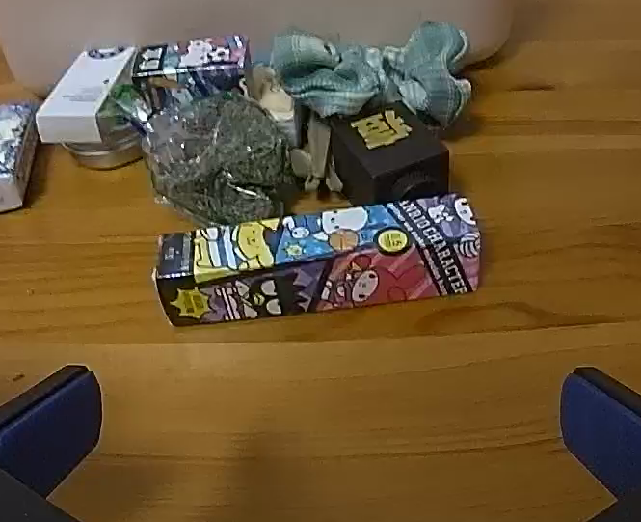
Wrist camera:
(1) What's the z-distance of the long cartoon-printed carton at (319, 261) from the camera? Measure in mm.
Solution: Approximately 241 mm.
(2) How far away from the viewer does point (187, 23) sit? Measure in mm.
Solution: Approximately 321 mm.
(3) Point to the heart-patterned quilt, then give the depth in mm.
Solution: No heart-patterned quilt visible.
(4) What is the true 3D distance from point (81, 292) to point (200, 430)? Measure in mm.
Solution: Approximately 84 mm.
(5) Locate a green checked cloth and estimate the distance from the camera (mm).
Solution: (377, 78), 277 mm
